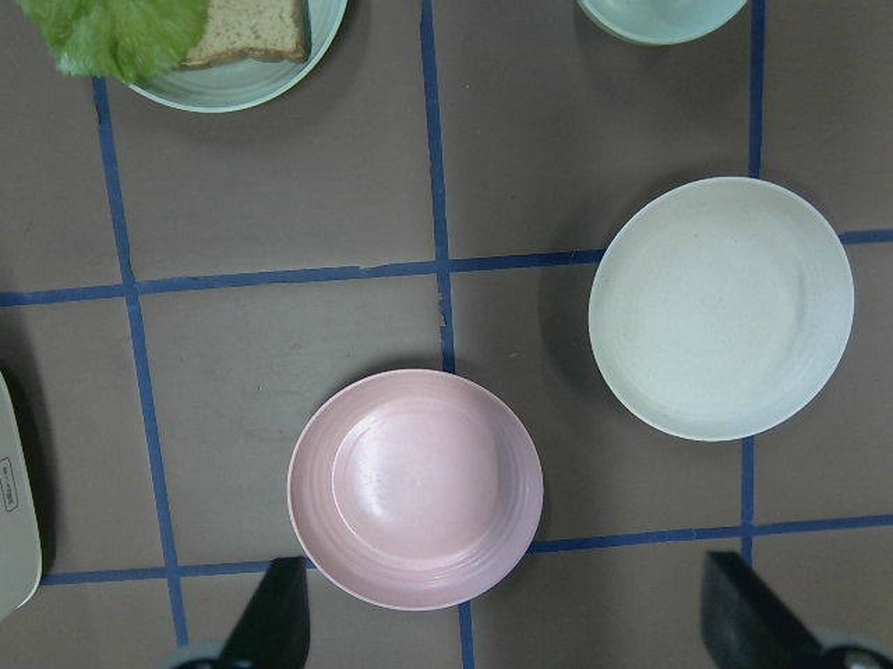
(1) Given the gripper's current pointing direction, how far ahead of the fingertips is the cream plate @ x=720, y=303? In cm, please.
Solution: That'd be 35.4 centimeters.
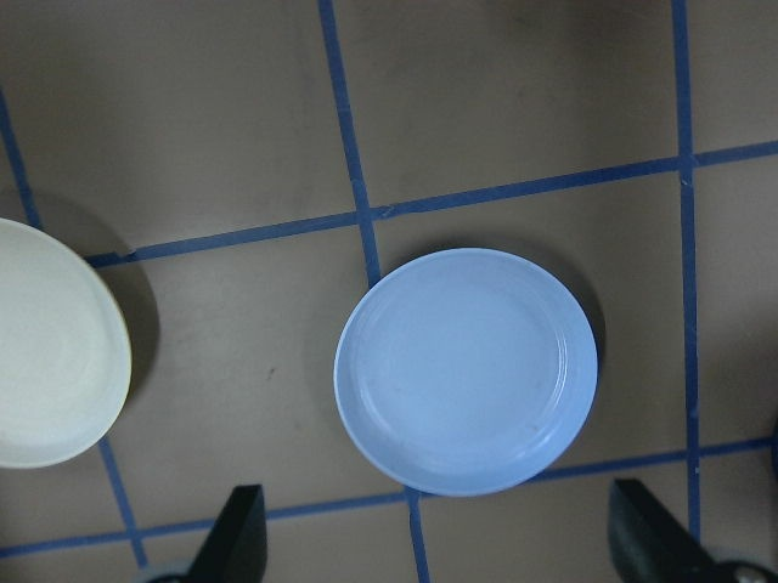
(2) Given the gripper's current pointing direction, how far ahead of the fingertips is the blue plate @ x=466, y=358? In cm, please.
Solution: That'd be 28.5 centimeters.
